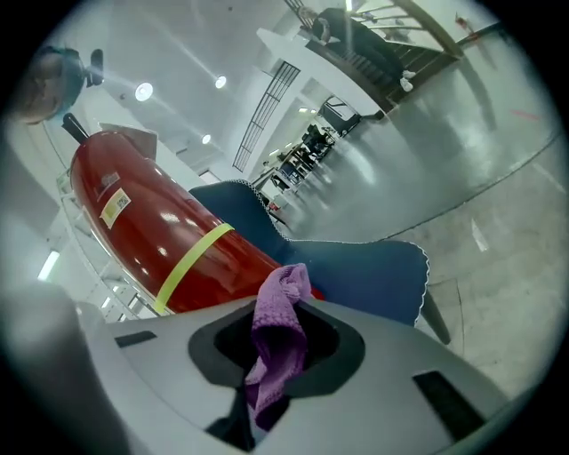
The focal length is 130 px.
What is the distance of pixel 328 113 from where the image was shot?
2.780 m

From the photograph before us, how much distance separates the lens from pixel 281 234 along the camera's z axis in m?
0.429

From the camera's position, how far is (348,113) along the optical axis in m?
2.549

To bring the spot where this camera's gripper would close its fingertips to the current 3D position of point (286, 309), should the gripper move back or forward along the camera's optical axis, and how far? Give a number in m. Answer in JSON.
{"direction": "back", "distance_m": 0.029}

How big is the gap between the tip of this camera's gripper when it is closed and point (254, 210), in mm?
308

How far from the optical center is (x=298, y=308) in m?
0.084

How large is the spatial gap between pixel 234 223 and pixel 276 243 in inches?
5.60

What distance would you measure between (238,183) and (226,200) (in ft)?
0.201

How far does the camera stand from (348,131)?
2870mm

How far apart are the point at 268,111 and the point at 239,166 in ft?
10.630

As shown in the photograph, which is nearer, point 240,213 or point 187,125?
point 240,213

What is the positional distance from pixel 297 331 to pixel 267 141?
6654 millimetres

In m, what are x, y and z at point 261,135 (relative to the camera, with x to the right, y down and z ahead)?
(-0.900, -4.145, 5.196)

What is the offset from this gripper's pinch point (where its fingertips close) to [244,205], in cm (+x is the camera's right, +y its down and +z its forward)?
(-10.3, -12.1, 27.0)

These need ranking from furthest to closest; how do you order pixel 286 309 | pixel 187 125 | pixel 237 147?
1. pixel 237 147
2. pixel 187 125
3. pixel 286 309

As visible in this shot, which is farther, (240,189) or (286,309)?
(240,189)

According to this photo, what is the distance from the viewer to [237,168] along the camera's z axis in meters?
6.817

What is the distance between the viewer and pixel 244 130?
5.179 meters

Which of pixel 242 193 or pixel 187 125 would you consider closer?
pixel 242 193

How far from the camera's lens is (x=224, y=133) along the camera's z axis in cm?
549.4

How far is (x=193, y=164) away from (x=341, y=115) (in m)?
6.262

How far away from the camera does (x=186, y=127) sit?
12.374 feet

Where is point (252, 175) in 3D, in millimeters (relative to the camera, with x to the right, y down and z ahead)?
(-1596, -2926, 6939)

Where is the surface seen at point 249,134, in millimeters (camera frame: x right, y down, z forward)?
(-1494, -4311, 5285)

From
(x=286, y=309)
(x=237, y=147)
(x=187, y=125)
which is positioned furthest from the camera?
(x=237, y=147)

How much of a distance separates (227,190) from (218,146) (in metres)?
7.894
